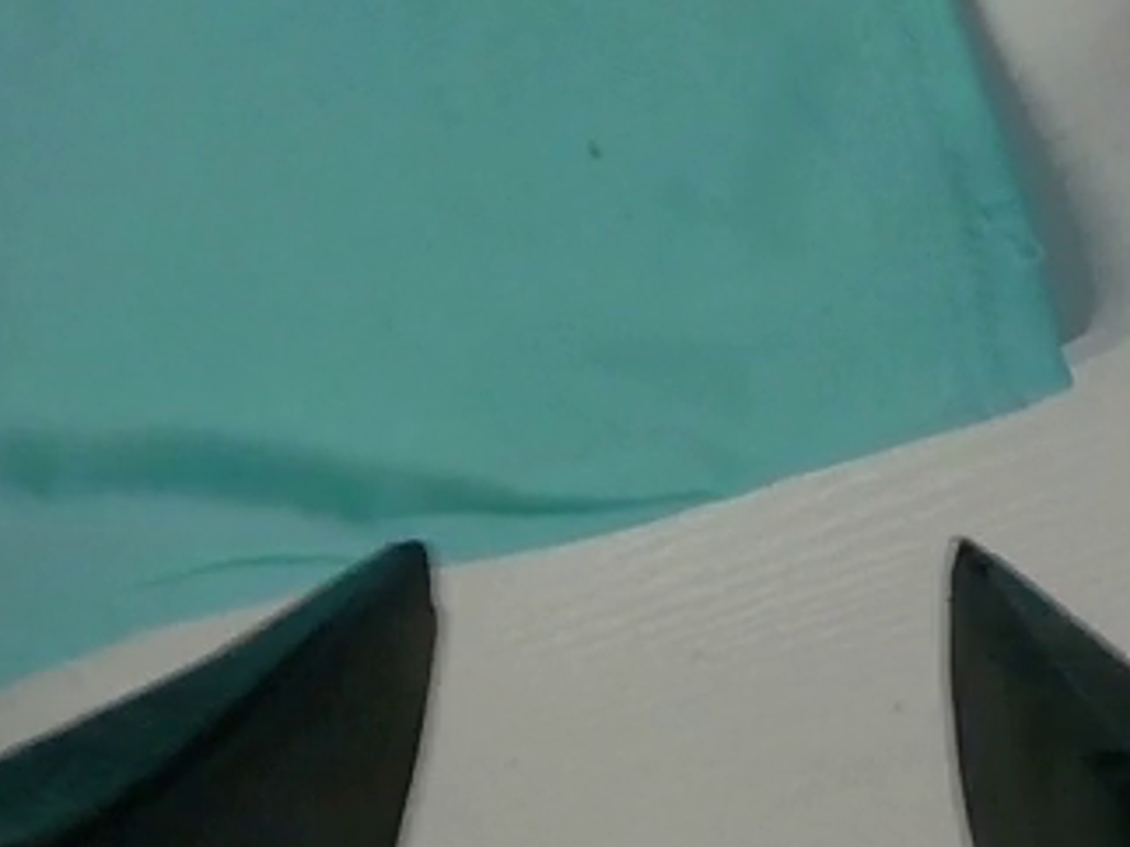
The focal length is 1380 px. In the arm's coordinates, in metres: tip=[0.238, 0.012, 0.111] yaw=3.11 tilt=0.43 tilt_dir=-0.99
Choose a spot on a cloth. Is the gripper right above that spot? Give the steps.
Cloth: at (260, 78)
Going straight down, the gripper lands at: (862, 230)
Gap right in the picture ≈ -0.112 m
Gap up in the picture ≈ 0.018 m
Picture right, in the arm's axes = (cos(yaw), sin(yaw)) = (cos(3.11), sin(3.11)) = (-1.000, 0.032)
Picture up, in the arm's axes = (-sin(yaw), cos(yaw)) = (-0.032, -1.000)
Move = gap right × picture right + gap up × picture up = -0.112 × (-1.000, 0.032) + 0.018 × (-0.032, -1.000) = (0.111, -0.022) m
New position = tip + move = (0.238, 0.012) + (0.111, -0.022) = (0.349, -0.010) m
Distance to move = √(0.111² + (-0.022)²) = 0.113 m
Lined up (within 0.02 m)? 0.113 ≥ 0.02, so no
